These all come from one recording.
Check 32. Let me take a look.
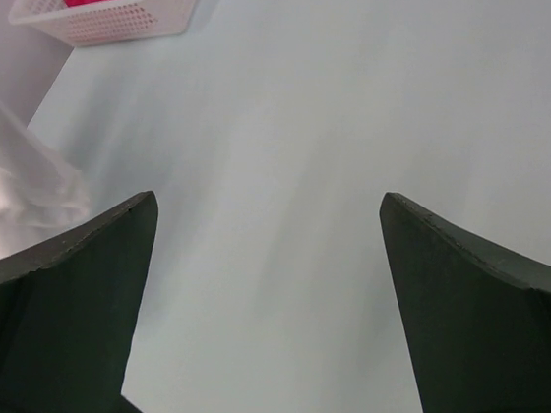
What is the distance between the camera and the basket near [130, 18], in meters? 0.585 m
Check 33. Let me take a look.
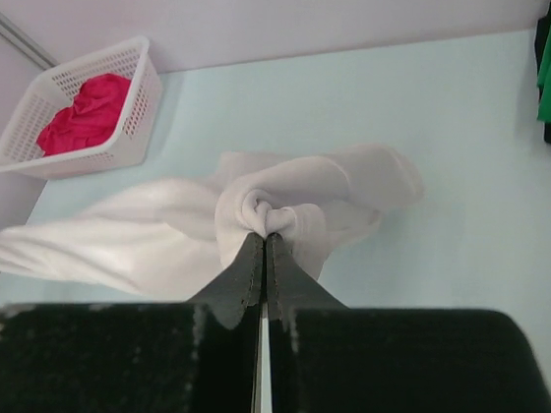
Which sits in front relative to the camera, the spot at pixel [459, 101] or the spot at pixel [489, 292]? the spot at pixel [489, 292]
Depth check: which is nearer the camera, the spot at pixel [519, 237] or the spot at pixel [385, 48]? the spot at pixel [519, 237]
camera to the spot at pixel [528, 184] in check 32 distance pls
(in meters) 0.345 m
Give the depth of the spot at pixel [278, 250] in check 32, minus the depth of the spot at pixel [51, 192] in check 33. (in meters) -0.382 m
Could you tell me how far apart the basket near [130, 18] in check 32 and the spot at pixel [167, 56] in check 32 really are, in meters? 0.091 m
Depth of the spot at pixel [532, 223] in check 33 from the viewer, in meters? 0.415 m
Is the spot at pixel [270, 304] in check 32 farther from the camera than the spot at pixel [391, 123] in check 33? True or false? false
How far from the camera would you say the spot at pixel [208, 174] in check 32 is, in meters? 0.506 m
